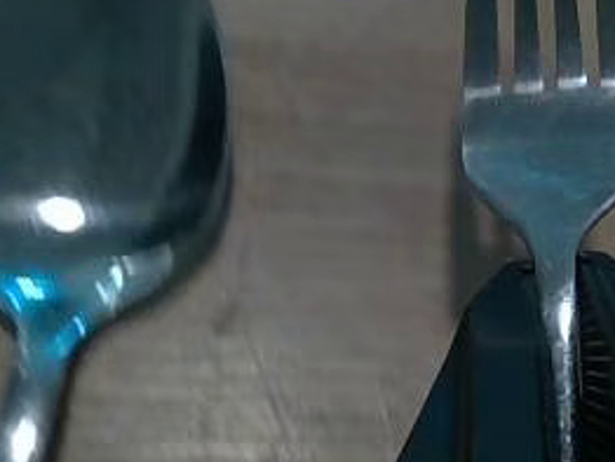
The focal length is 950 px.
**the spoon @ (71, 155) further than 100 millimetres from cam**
Yes

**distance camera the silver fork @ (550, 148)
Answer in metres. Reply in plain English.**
From the lens, the silver fork @ (550, 148) is about 0.113 metres away.

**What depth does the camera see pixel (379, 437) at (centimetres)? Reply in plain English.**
Measured from the camera, pixel (379, 437) is 12.2 centimetres away.

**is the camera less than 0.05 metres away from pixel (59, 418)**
No

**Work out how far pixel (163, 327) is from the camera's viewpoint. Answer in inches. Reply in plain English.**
From the viewpoint of this photo, pixel (163, 327) is 5.0 inches away.

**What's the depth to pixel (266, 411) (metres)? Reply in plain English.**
From where the picture was taken, pixel (266, 411) is about 0.115 metres away.

